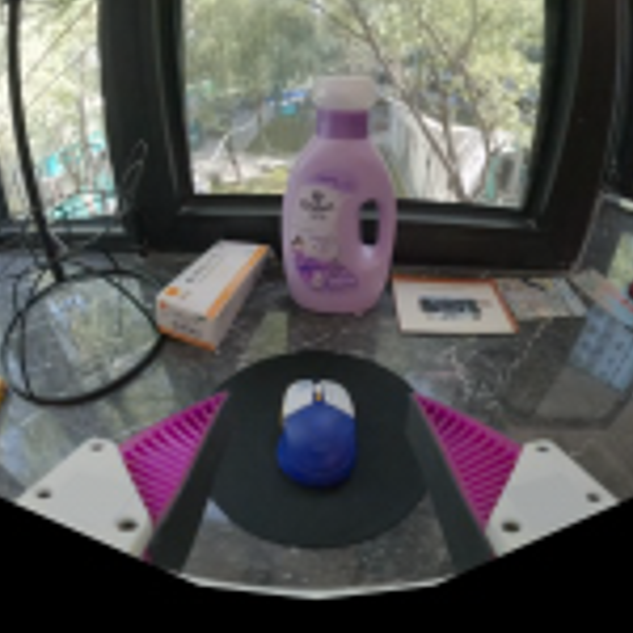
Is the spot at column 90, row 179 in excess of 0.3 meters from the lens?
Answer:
yes
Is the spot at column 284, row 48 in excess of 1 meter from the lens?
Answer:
no
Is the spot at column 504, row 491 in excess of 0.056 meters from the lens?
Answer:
yes
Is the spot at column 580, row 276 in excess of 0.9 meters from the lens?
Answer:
no
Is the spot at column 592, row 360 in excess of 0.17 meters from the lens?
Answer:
yes
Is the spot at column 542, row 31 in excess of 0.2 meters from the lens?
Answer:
yes
